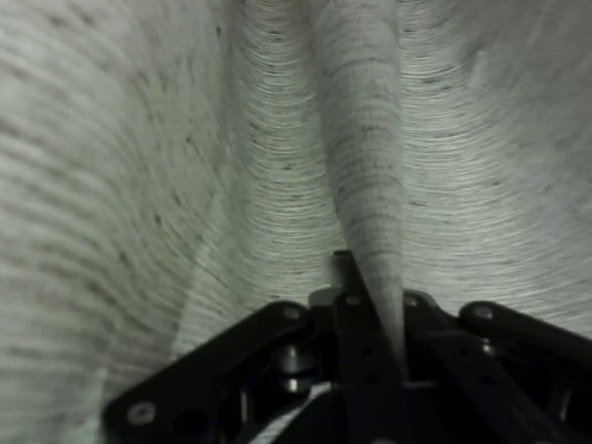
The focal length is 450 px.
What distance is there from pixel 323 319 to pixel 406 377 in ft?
0.087

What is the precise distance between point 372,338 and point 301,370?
0.029 meters

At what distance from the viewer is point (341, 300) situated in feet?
0.424

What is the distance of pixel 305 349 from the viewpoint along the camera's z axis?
12.1cm

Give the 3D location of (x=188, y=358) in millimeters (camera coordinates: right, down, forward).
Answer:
(-24, 31, 101)

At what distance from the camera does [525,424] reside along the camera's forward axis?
0.077m

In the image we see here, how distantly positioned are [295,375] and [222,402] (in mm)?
33

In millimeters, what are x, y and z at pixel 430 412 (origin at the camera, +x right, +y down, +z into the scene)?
(26, 37, 90)

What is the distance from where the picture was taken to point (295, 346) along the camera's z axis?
0.384ft

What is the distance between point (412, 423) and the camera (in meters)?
0.081

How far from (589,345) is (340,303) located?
59 millimetres

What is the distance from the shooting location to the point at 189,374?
0.312 ft

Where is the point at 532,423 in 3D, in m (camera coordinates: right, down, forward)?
(0.039, 0.033, 0.077)

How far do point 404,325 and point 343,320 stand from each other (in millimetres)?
16

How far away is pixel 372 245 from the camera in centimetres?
13.9

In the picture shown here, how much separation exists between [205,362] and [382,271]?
0.199ft

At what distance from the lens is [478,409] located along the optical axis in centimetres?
8.2

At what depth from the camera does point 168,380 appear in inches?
3.67
